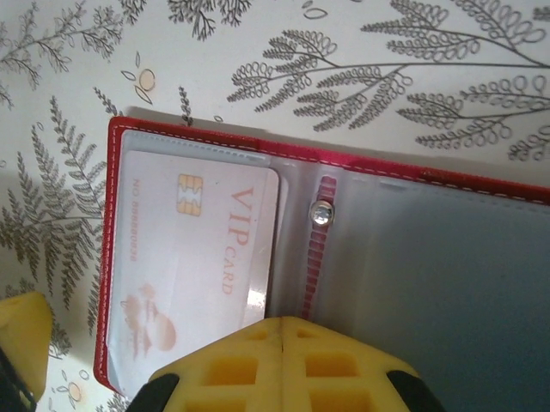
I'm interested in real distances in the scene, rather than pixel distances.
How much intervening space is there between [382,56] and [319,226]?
0.044m

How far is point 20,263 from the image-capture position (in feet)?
0.543

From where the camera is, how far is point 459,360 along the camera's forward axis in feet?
0.249

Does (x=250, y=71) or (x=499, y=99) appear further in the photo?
(x=250, y=71)

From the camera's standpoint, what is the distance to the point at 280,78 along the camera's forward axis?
91mm

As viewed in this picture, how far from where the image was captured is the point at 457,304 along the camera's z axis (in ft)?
0.245

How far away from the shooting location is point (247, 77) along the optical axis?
96mm

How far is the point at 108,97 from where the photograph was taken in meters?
0.124

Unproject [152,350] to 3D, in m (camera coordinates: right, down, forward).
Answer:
(-0.043, 0.050, 0.115)

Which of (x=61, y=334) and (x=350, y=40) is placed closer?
(x=350, y=40)

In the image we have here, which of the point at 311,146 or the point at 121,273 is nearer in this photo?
the point at 311,146

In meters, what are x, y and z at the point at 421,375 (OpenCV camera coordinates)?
(0.035, 0.041, 0.080)

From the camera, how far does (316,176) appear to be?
3.39 inches

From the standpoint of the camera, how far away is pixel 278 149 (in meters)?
0.090

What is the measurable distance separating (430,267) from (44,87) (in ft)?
0.536

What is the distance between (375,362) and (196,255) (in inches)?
2.35
